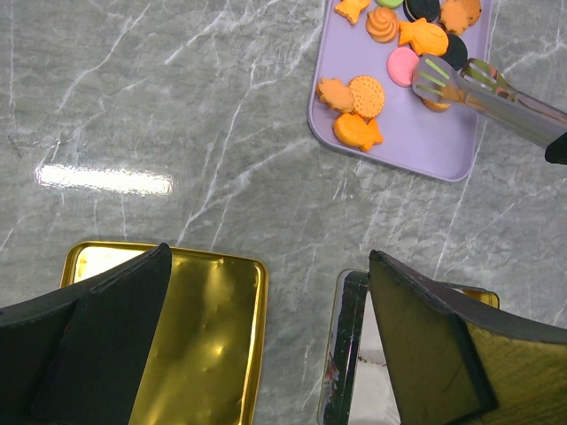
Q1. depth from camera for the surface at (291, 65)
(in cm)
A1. 36.5 centimeters

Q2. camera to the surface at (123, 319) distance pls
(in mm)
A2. 107 millimeters

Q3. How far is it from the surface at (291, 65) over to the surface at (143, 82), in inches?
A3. 5.9 inches

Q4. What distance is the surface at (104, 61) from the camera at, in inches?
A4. 12.1 inches

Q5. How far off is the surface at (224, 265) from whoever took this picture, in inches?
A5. 13.0 inches

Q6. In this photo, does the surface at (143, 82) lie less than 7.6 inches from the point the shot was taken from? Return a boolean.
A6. False

